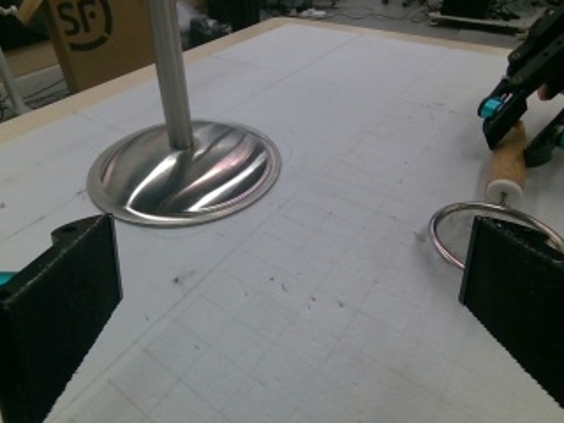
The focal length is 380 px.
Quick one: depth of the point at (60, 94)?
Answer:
190.4 centimetres
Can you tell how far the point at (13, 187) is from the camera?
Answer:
27.1 centimetres
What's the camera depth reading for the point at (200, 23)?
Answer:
224.6 centimetres
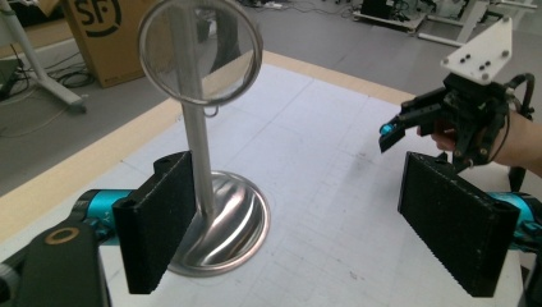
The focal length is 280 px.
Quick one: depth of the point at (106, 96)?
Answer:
161.5 centimetres
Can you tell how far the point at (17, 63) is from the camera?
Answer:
171.8 centimetres
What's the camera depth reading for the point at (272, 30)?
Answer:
266.4 centimetres
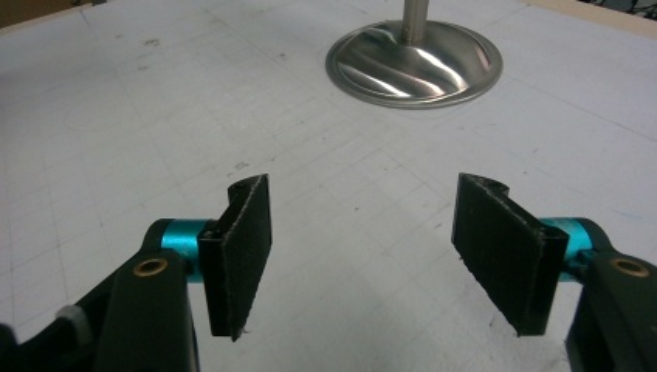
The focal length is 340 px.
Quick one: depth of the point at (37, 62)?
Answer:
34.8 centimetres
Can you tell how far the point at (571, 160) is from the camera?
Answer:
20.1 centimetres
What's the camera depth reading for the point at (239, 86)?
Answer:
28.8 centimetres
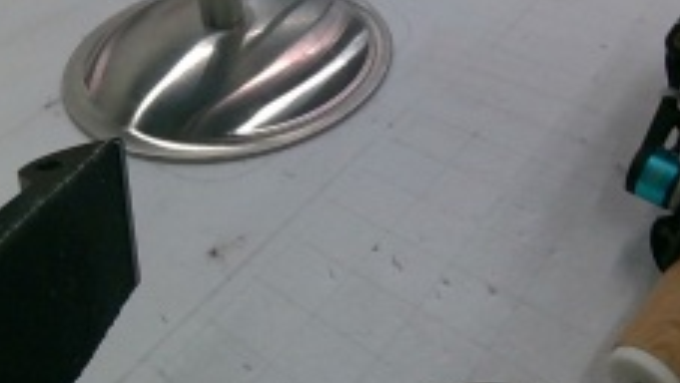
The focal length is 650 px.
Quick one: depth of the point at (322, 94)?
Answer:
26.8 centimetres
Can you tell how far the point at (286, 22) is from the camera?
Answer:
30.5 centimetres
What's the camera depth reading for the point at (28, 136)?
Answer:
26.6 centimetres
